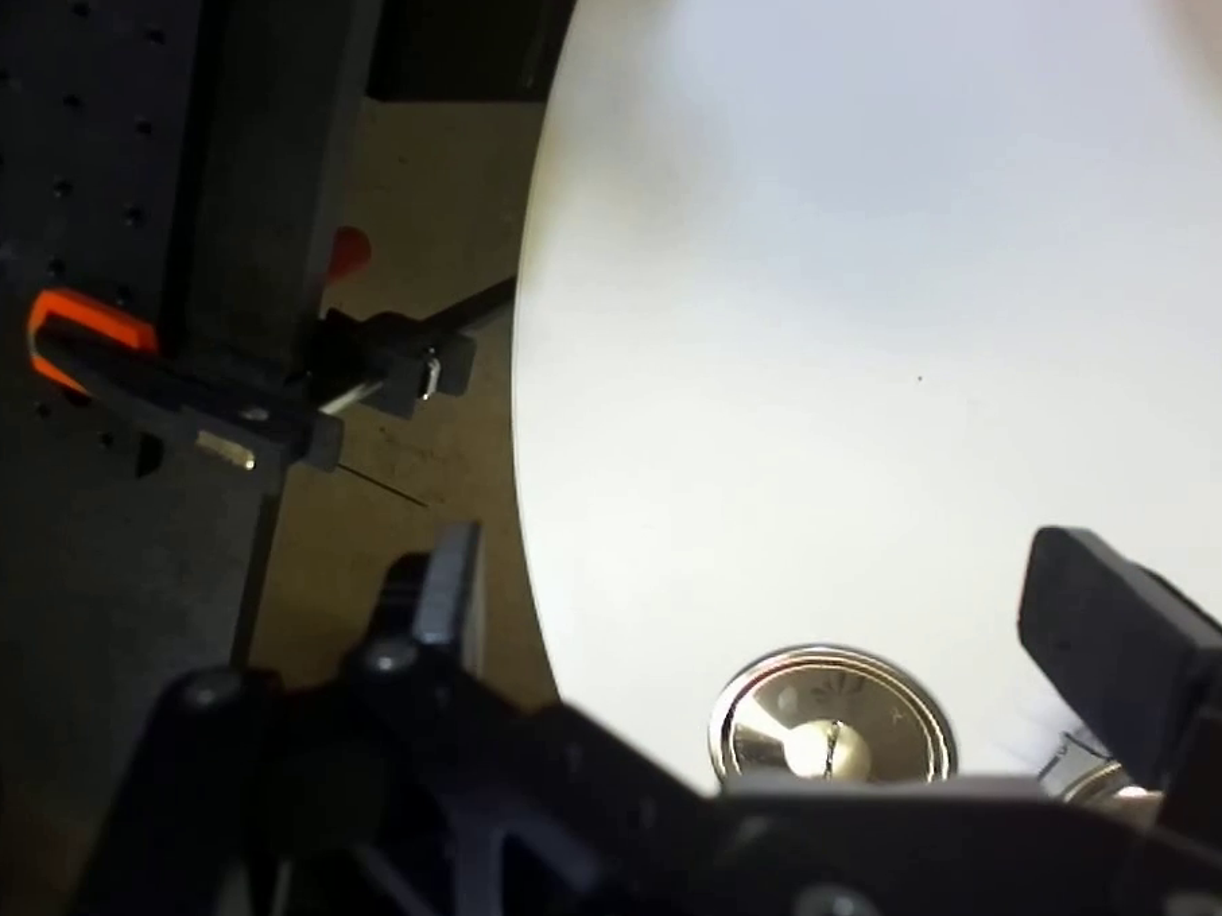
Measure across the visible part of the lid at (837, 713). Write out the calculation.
Physical size ≈ 9.5 cm
Edge pixels: (713, 712), (944, 714)
Size in the image = √((944 − 713)² + (714 − 712)²) = 231 px
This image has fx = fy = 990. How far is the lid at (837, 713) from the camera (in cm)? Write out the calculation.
Depth = focal length × physical size ÷ size in the image = 990 × 9.5 ÷ 231 = 40.7 cm
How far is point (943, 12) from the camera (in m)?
0.317
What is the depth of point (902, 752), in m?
0.416
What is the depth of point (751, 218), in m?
0.359
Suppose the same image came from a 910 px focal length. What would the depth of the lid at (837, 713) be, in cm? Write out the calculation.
Depth = focal length × physical size ÷ size in the image = 910 × 9.5 ÷ 231 = 37.4 cm
